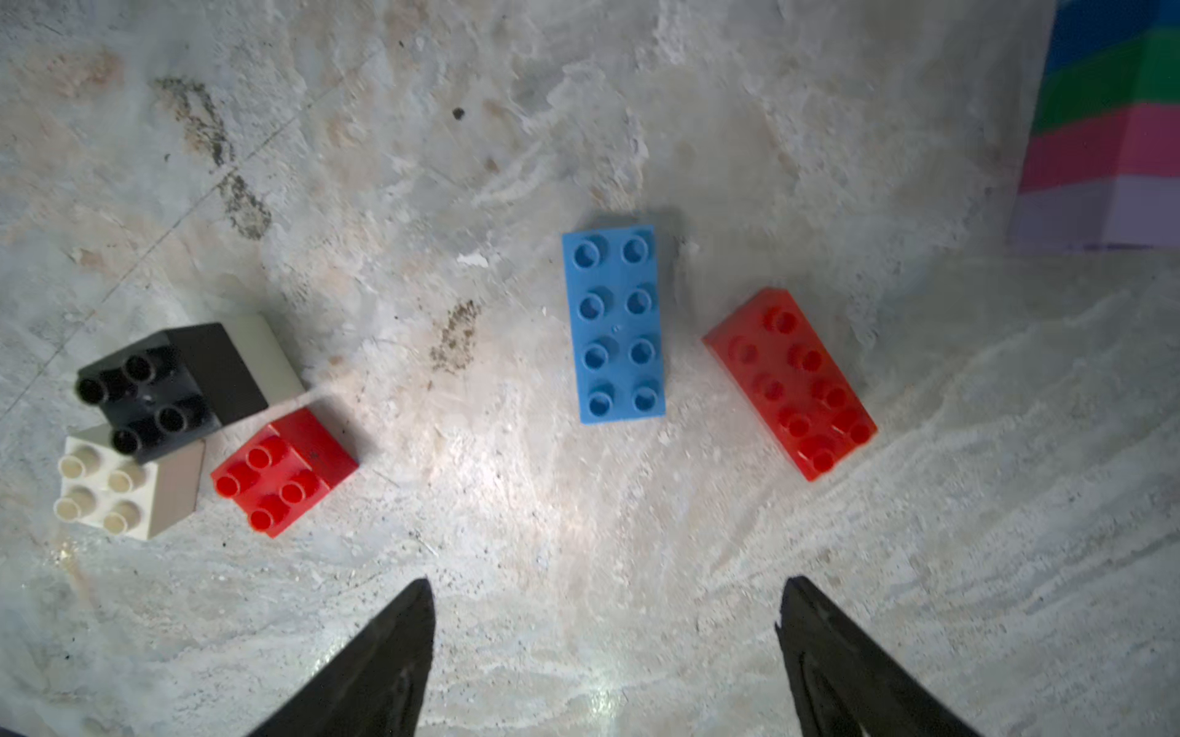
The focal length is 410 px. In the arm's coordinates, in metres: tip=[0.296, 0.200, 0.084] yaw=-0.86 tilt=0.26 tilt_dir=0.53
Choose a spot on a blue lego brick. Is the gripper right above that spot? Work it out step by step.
Blue lego brick: pixel (612, 295)
Going straight down, the gripper lands at: (594, 452)
Error right in the picture: about 0.005 m
Error up in the picture: about 0.061 m
Picture right, in the arm's axes = (cos(yaw), sin(yaw)) = (cos(-0.86), sin(-0.86)) = (0.652, -0.758)
Picture up, in the arm's axes = (-sin(yaw), cos(yaw)) = (0.758, 0.652)
Move = error right * picture right + error up * picture up = 0.005 * (0.652, -0.758) + 0.061 * (0.758, 0.652) = (0.049, 0.036) m
Target = tip + move = (0.296, 0.200) + (0.049, 0.036) = (0.345, 0.236) m
Distance to move = sqrt(0.049^2 + 0.036^2) = 0.061 m
Lined up (within 0.02 m)? 0.061 >= 0.02, so no
